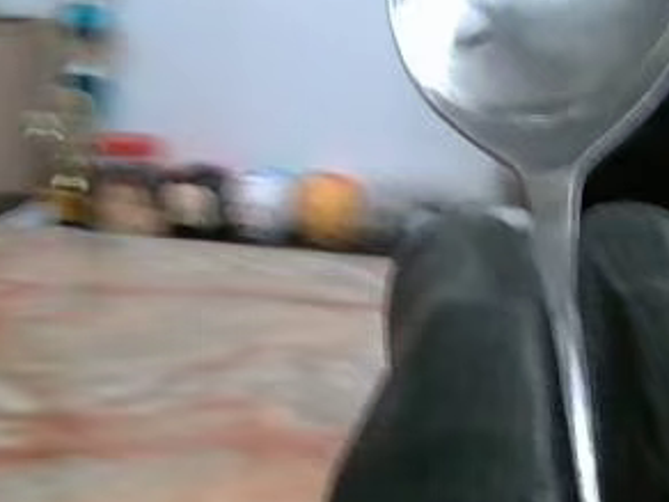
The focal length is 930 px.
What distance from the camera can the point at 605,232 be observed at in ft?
0.285

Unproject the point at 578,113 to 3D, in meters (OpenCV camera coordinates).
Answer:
(0.030, -0.017, 0.109)

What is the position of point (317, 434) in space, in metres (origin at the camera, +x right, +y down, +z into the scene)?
(-0.010, 0.103, 0.512)

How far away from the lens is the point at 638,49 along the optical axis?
0.358 feet

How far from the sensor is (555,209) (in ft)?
0.342

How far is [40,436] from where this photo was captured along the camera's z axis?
50.2cm

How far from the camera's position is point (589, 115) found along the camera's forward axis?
109mm

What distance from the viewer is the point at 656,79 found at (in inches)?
4.26

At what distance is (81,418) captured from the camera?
0.523m

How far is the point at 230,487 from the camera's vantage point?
456 mm

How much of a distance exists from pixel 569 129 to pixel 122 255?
81.6 centimetres

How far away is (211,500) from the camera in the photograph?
442 millimetres

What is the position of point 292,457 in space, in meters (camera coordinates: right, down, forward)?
(-0.022, 0.109, 0.486)
